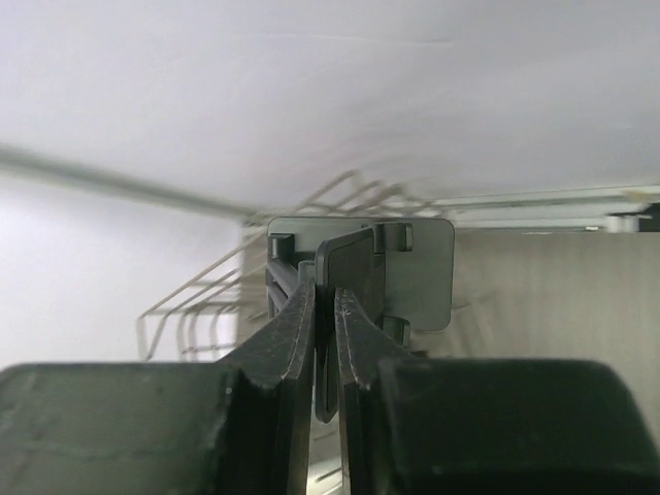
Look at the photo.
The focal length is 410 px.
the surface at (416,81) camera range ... 0.268 meters
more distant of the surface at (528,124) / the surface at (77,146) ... the surface at (77,146)
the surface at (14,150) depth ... 0.525 meters
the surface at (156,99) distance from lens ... 0.331 meters
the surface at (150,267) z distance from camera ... 0.716 meters
